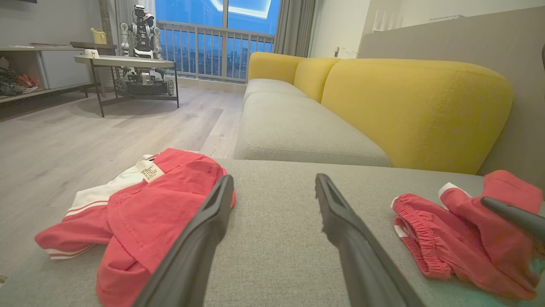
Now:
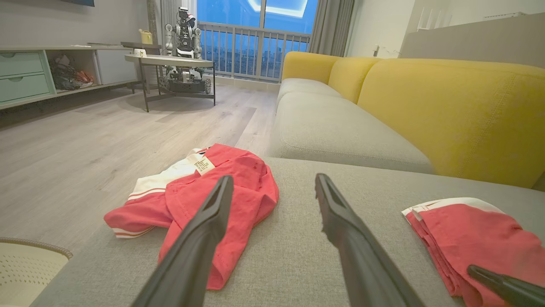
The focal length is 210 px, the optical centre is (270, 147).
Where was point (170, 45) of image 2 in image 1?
[126, 45]
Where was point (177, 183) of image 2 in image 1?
[121, 194]
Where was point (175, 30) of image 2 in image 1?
[131, 29]
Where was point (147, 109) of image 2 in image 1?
[102, 114]
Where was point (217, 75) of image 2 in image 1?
[180, 76]
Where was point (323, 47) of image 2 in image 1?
[288, 47]
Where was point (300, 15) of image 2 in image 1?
[264, 16]
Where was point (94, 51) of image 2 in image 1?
[38, 52]
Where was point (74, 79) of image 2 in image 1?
[16, 84]
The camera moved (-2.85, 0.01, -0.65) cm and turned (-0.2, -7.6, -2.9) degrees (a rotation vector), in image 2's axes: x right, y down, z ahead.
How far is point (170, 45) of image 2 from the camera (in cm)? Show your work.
In image 1: (126, 45)
Lens distortion: small
Corrected for the turn = (126, 45) rotated by (0.2, 7.6, 2.9) degrees = (168, 46)
Disparity in x = 168 - 170 = -2 px, too small to triangulate
Depth by eye ≈ 238.5 cm
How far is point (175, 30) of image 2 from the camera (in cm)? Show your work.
In image 1: (131, 29)
Lens distortion: small
Corrected for the turn = (131, 29) rotated by (0.2, 7.6, 2.9) degrees = (173, 31)
Disparity in x = 173 - 175 = -2 px, too small to triangulate
Depth by eye ≈ 234.7 cm
